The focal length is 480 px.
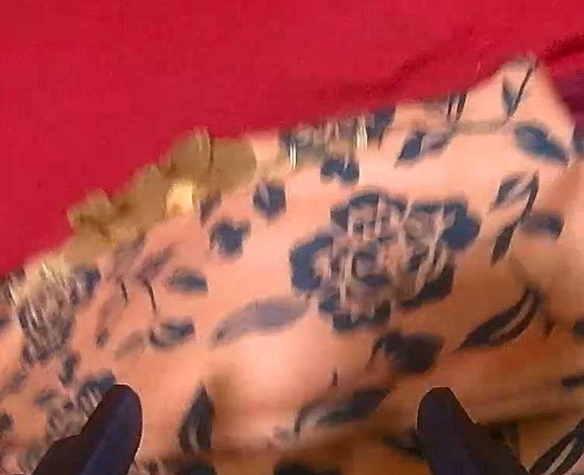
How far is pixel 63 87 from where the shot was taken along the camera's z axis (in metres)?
0.292

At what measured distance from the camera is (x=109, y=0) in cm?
26.5

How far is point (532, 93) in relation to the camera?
7.49 inches

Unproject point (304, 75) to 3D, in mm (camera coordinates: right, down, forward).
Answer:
(8, -92, 257)

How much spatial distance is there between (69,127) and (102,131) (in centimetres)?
3.0

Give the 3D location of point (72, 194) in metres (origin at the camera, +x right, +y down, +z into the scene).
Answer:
(-0.161, -0.032, 0.318)

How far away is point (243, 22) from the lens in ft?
0.836

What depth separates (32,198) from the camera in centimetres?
32.7

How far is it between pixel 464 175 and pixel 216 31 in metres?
0.168

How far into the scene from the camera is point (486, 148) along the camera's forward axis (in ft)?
0.612

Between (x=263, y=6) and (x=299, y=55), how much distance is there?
0.121ft

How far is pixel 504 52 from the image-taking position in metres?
0.226

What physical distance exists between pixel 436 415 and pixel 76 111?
0.298 metres

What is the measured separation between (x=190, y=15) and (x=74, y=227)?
172 mm

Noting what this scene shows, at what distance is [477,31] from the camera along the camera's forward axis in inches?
8.94

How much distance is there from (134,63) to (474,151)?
21.3 centimetres

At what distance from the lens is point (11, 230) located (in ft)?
1.122

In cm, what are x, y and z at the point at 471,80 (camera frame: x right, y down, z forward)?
(9.8, -8.5, 23.3)
